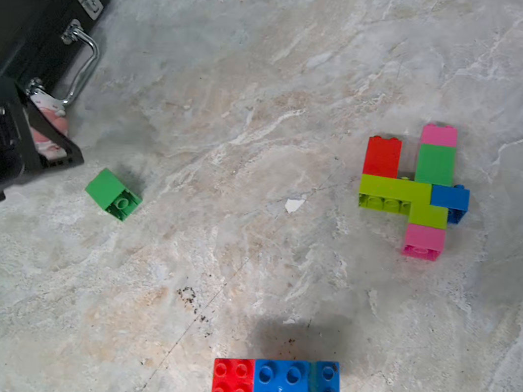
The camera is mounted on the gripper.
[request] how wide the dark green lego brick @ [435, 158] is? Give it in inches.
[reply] 1.3 inches
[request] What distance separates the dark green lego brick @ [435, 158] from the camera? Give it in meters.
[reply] 0.321 meters
